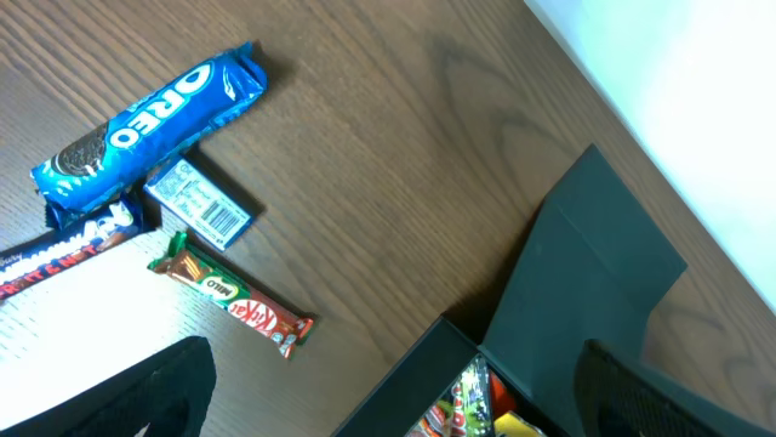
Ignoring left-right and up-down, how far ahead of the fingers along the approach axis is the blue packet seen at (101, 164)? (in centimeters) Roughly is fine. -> about 19 centimeters
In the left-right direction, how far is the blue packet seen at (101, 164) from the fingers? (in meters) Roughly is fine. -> left: 0.20 meters
